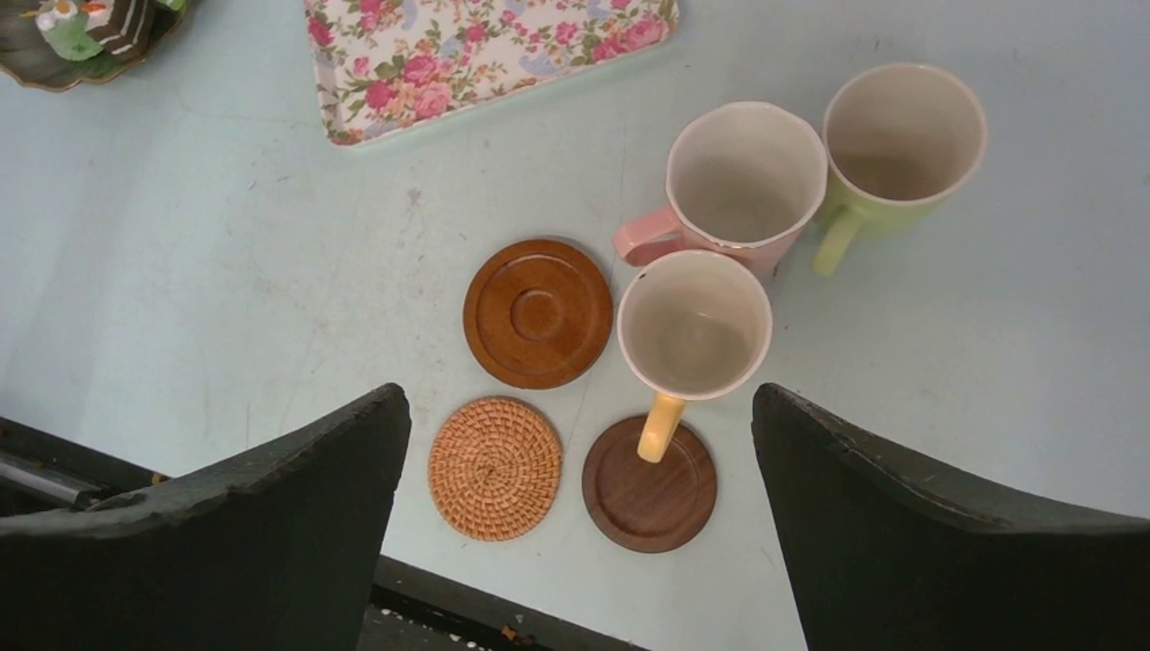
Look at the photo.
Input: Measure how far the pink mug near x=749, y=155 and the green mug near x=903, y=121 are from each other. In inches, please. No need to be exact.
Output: 4 inches
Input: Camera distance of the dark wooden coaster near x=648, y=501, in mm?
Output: 388 millimetres
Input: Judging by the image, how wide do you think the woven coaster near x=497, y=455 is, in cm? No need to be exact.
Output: 10 centimetres
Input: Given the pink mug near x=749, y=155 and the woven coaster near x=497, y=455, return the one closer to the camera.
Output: the pink mug
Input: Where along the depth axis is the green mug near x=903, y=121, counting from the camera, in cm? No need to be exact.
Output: 33 centimetres
